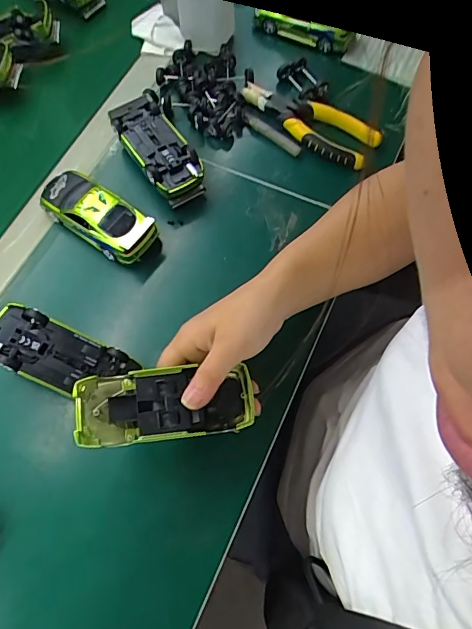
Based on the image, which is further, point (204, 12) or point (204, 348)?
point (204, 12)

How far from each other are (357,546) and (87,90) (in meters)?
0.628

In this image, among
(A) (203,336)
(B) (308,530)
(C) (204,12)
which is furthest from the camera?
(C) (204,12)

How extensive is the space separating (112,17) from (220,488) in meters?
0.554

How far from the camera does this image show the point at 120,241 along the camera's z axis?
0.427 m

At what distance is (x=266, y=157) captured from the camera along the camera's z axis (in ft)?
1.629

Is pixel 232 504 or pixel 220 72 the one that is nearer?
pixel 232 504

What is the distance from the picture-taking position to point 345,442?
0.364m

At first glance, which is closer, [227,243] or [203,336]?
[203,336]

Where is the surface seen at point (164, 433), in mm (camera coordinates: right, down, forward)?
(-52, 87, 333)

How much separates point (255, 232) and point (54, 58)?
0.342 metres

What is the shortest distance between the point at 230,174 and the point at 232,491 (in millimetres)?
319

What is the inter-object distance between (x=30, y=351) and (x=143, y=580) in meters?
0.205

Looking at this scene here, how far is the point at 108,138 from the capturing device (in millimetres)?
518

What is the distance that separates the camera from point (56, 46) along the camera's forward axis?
54.6cm

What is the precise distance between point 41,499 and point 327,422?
0.265 meters

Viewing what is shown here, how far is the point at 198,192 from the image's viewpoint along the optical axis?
47.8cm

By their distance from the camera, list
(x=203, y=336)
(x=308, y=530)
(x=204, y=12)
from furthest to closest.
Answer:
(x=204, y=12)
(x=308, y=530)
(x=203, y=336)

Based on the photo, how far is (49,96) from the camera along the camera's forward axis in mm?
585

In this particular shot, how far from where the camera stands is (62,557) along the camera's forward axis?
0.362 meters

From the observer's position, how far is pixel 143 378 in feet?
1.133

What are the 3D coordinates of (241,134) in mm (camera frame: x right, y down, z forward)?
(7, -200, 507)

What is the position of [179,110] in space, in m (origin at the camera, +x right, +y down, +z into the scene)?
(-0.064, -0.231, 0.518)
